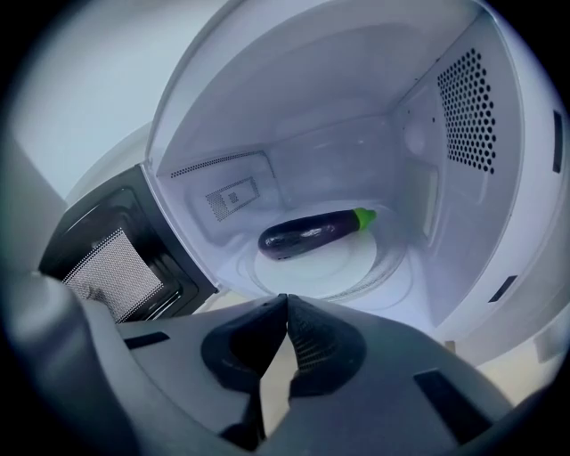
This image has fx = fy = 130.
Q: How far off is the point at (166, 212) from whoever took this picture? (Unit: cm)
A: About 15.4 centimeters
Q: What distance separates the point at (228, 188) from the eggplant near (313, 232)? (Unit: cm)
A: About 18.4 centimeters
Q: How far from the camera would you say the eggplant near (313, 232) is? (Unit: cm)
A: About 15.5 centimeters
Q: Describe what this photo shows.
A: A wide-angle view looks into an open white microwave, where a dark purple eggplant with a green end rests on a white plate. The dark microwave door is swung out to the left. The closed jaws of a gripper are in the foreground at the bottom.
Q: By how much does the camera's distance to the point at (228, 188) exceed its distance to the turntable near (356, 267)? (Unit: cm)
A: About 8.1 centimeters
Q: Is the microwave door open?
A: Yes, the microwave door is open.
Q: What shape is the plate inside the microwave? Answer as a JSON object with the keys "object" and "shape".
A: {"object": "plate", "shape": "round"}
